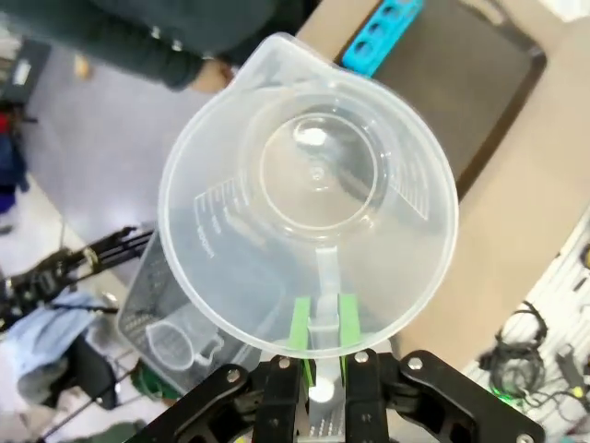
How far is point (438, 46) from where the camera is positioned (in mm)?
457

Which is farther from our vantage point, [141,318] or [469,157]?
[141,318]

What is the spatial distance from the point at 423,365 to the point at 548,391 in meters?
0.870

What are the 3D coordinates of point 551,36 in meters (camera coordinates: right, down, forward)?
(0.453, -0.337, 0.396)

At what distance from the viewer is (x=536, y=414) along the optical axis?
602 mm

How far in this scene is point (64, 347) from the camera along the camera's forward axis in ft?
4.818

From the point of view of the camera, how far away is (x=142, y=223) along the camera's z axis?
1.716 metres

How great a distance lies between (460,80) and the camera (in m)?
0.459

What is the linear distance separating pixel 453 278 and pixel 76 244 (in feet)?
7.308

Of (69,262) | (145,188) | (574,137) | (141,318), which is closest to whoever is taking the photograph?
(574,137)

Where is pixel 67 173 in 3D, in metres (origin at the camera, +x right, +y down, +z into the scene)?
(-1.514, -0.348, 1.834)

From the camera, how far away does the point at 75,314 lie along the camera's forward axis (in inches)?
61.62

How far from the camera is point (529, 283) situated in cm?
48.5

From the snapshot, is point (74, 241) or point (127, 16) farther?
point (74, 241)

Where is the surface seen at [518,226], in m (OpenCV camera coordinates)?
(0.372, 0.000, 0.476)

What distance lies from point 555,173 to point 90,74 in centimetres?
231.2

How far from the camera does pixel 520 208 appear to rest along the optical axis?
0.471 m

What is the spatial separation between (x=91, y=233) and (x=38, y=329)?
0.720 meters

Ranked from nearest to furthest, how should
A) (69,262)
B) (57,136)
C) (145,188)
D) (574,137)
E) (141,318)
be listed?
(574,137), (141,318), (69,262), (145,188), (57,136)

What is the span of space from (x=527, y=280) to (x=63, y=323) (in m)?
2.022

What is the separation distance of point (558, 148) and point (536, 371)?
0.514 meters

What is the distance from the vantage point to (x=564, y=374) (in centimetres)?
56.1

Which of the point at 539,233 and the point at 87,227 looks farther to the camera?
the point at 87,227
